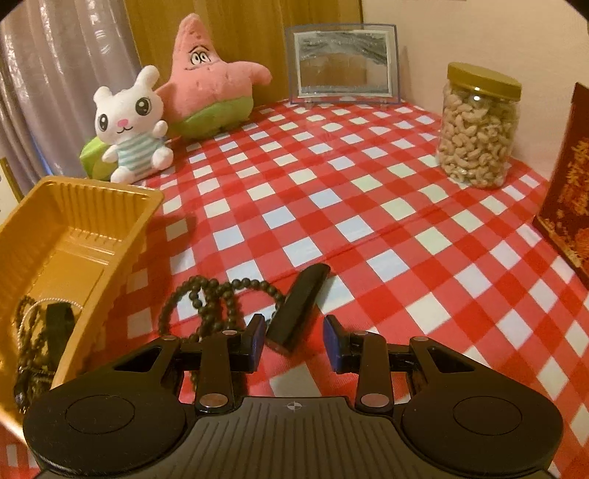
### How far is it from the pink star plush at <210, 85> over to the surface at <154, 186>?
Around 187 mm, point to point.

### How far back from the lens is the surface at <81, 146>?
The surface at <81, 146> sits about 1012 mm away.

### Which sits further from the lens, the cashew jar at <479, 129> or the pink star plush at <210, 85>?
The more distant is the pink star plush.

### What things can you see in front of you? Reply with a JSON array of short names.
["yellow-orange bin", "white plush toy", "pink star plush", "picture frame", "jar of nuts", "dark beads", "dark rectangular block", "checkered tablecloth"]

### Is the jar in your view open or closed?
Closed with a lid

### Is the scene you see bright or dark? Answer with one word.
Bright

